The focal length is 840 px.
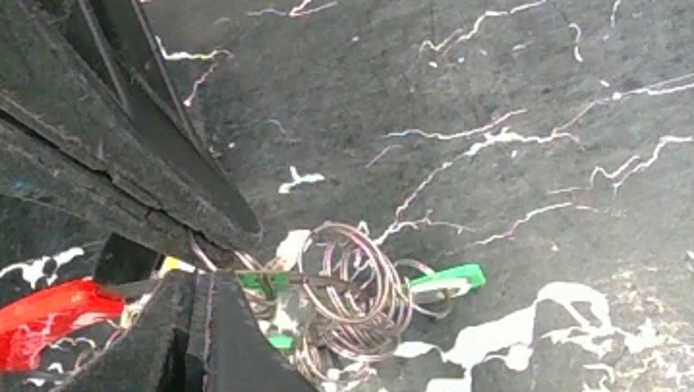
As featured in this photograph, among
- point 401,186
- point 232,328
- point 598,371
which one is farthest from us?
point 401,186

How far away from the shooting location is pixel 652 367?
0.854 feet

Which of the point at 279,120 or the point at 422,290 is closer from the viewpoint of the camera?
the point at 422,290

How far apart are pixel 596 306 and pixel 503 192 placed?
45 millimetres

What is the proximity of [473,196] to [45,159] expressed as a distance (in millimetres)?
168

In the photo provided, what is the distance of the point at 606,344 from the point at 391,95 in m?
0.105

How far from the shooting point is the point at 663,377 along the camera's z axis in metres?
0.259

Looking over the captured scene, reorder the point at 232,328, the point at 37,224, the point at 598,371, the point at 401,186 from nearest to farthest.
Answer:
the point at 232,328 → the point at 598,371 → the point at 401,186 → the point at 37,224

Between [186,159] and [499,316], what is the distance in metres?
0.141

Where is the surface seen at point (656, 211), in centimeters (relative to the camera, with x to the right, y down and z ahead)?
(9.3, 0.5, 26.9)

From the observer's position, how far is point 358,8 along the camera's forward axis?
0.303 metres

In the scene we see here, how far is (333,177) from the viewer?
291 mm

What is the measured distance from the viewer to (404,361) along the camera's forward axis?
27.4 centimetres

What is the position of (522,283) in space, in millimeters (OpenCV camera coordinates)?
(54, 27, 272)

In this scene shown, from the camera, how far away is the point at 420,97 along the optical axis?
29.1 cm

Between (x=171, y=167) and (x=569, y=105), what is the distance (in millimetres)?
166

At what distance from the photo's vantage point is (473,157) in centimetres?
28.3

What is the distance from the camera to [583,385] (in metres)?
0.263

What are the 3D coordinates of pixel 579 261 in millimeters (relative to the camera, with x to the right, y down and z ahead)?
(71, 20, 271)

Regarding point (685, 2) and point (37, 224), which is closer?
point (685, 2)

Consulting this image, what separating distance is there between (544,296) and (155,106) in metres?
0.149

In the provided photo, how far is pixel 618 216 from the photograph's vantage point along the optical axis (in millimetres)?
271
